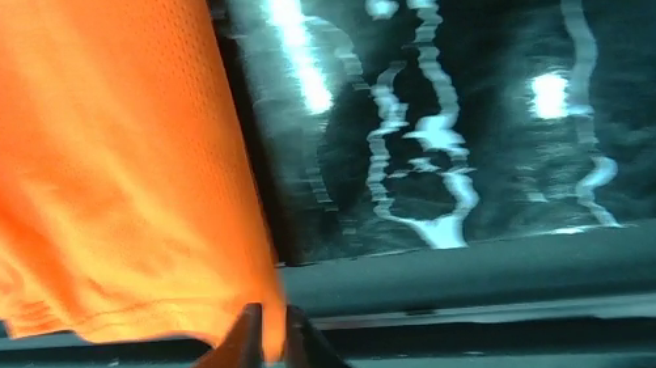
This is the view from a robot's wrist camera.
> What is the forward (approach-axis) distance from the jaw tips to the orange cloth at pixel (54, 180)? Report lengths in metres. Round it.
0.04
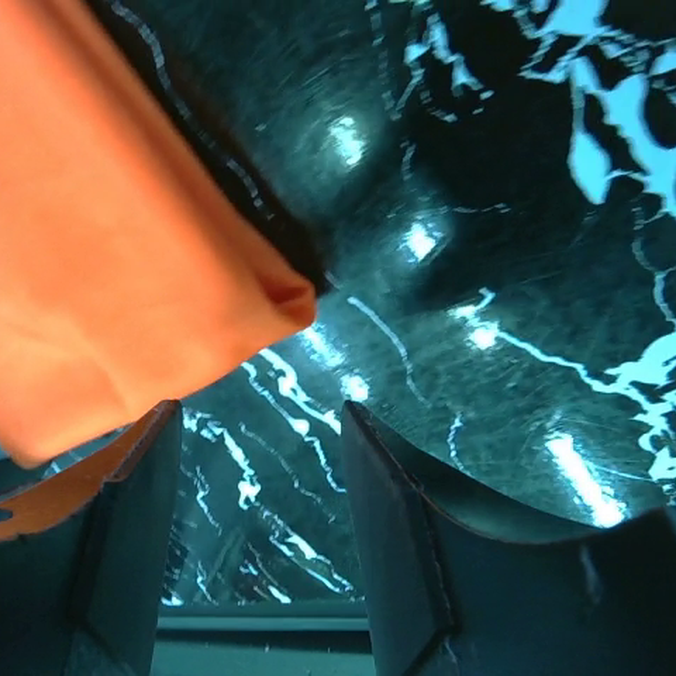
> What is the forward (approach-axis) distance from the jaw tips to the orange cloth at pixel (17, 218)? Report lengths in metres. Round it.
0.06
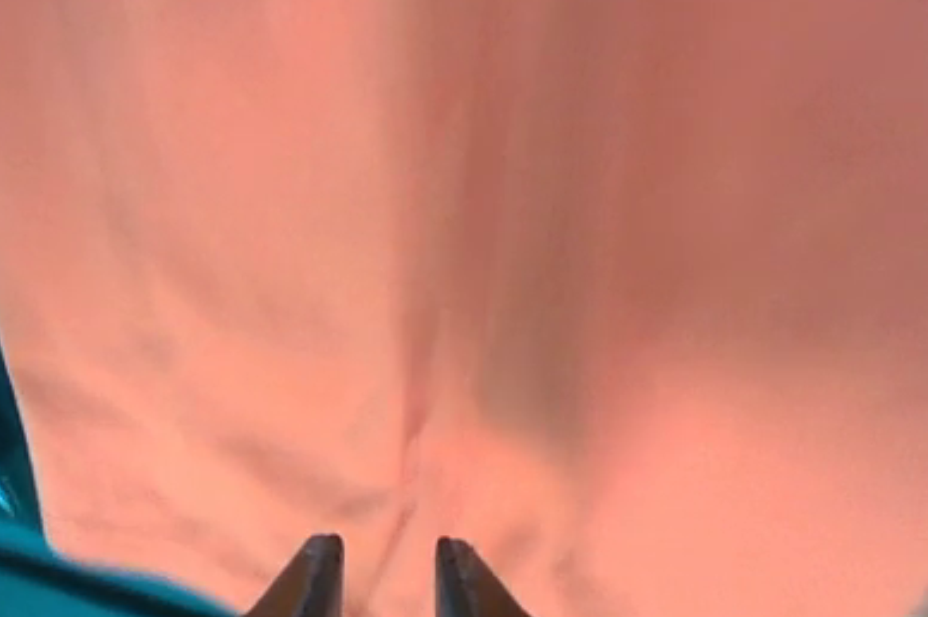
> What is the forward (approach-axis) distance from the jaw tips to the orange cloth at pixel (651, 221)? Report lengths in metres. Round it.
0.04
